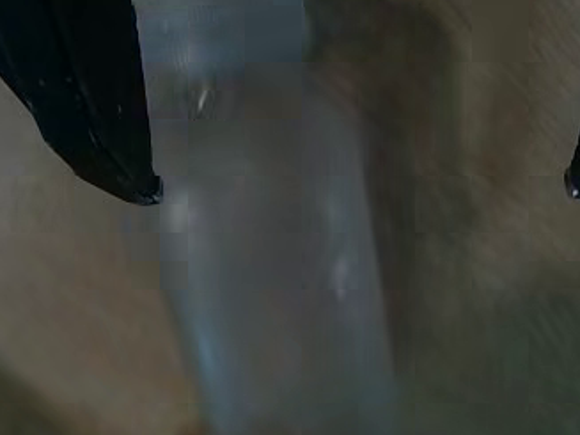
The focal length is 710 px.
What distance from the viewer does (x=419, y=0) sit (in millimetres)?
168

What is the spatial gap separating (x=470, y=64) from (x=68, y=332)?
131mm

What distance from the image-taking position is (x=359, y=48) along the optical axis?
0.566ft

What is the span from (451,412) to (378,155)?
89 millimetres

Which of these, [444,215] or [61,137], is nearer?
[61,137]

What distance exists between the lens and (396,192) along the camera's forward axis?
0.188m

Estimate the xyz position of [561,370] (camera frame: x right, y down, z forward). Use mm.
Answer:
(82, 46, 212)

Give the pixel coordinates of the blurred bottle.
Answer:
[266, 261]

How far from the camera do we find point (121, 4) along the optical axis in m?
0.094

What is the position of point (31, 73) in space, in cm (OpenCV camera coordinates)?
(-2.8, -1.5, 7.9)

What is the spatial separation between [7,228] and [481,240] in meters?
0.127

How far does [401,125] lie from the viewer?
0.180m

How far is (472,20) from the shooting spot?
0.169 m

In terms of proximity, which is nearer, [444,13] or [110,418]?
[444,13]

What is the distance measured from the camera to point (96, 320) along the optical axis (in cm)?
20.3

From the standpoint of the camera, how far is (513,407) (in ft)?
0.716

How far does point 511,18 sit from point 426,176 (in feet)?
0.139

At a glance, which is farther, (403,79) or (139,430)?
(139,430)
